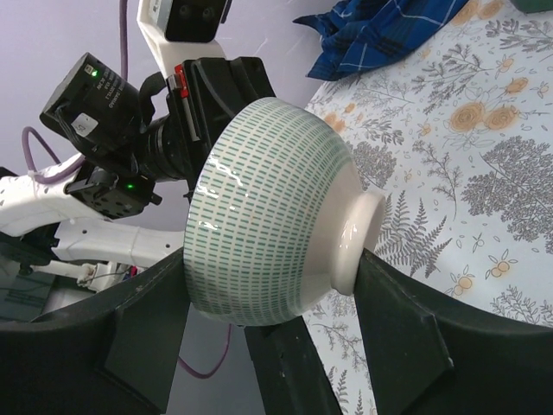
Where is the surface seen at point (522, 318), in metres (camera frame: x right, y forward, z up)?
(0.203, 0.278, -0.089)

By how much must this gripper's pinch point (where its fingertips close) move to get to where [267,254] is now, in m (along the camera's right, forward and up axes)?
(-0.002, -0.028, 0.004)

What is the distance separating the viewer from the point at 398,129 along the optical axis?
0.48 m

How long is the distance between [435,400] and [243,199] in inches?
3.10

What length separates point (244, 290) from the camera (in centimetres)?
12.7

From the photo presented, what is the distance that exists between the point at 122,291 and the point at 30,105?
26.82 inches

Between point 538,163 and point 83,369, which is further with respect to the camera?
point 538,163

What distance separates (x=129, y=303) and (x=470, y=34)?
1.728 feet

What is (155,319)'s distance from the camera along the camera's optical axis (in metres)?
0.10

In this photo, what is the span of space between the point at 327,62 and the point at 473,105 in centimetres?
29.3

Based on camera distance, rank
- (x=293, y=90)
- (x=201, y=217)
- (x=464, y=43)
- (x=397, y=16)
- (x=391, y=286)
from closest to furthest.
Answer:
(x=391, y=286) → (x=201, y=217) → (x=464, y=43) → (x=397, y=16) → (x=293, y=90)

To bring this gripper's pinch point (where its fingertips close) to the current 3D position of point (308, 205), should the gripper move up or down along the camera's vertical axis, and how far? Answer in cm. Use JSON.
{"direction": "up", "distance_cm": 2.1}

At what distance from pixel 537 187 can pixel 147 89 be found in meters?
0.35

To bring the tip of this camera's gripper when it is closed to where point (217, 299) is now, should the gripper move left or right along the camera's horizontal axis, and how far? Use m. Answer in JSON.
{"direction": "left", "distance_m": 0.022}

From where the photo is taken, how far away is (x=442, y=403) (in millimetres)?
71

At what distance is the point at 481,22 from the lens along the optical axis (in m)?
0.43

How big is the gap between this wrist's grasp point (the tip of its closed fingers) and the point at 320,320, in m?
0.34

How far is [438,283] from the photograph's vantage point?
13.65 inches

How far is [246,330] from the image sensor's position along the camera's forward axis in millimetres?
585

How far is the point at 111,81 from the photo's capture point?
251 mm

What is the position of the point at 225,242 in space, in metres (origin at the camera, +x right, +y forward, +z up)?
(-0.018, 0.120, -0.011)

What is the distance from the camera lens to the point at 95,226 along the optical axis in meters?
0.49

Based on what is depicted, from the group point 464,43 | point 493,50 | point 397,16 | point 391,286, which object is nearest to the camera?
point 391,286

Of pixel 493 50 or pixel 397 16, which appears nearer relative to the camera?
pixel 493 50

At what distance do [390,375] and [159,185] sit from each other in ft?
2.50

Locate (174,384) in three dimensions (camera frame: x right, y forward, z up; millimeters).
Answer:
(-177, 579, -297)

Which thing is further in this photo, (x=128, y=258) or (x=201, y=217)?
(x=128, y=258)
